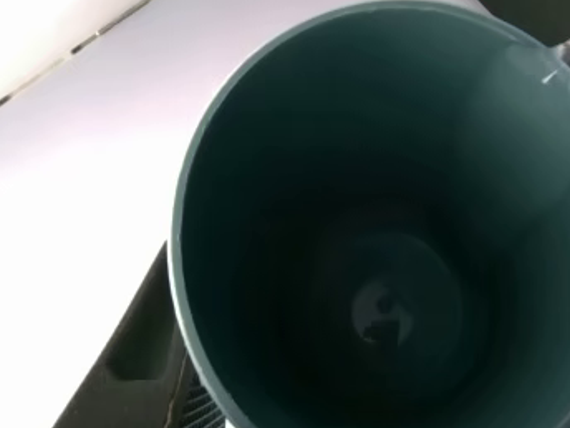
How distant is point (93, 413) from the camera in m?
0.078

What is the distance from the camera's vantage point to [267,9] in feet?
1.411

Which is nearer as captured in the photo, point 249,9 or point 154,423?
point 154,423

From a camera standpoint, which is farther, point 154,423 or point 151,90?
point 151,90

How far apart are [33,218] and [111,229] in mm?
65

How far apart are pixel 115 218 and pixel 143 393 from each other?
36.2 centimetres

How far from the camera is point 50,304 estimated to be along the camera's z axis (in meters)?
0.421

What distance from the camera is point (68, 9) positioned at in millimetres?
422

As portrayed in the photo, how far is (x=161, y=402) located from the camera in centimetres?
7.9

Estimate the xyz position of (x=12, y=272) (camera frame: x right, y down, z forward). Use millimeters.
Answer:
(-209, 46, 431)

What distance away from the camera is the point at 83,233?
42.7 centimetres

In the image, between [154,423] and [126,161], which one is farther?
[126,161]

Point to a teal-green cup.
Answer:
(406, 249)

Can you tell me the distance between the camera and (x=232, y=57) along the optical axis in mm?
432

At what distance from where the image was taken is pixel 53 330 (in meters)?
0.417

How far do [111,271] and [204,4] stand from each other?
222 mm

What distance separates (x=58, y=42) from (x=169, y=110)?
0.333 ft

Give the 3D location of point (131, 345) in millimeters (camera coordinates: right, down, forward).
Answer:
(-25, 22, 90)
